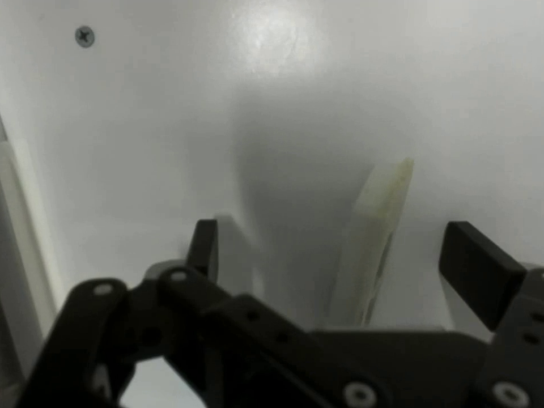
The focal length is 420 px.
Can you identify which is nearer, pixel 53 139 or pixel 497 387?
pixel 497 387

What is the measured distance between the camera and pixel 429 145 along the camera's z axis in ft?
0.510

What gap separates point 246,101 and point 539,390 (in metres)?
0.123

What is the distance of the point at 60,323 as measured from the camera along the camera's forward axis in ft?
0.302

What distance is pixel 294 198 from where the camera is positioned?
16.5 cm

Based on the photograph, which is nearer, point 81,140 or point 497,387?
point 497,387

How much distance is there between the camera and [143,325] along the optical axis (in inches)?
4.33

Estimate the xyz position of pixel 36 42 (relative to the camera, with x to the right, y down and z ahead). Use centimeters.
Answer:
(-9.2, -6.3, 15.9)

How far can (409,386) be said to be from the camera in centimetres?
8.1

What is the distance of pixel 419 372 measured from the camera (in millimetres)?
85

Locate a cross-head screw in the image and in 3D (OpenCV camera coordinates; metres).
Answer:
[85,36], at (-0.072, -0.064, 0.157)

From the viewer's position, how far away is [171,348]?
11.5 centimetres

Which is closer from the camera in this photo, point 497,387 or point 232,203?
point 497,387

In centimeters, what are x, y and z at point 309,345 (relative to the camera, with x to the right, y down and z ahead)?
(0.7, 2.7, 8.1)

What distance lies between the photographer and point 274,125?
159mm

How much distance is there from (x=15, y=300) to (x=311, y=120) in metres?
0.146

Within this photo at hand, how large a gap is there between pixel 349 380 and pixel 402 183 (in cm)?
10.3

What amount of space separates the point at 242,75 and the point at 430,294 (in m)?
0.114
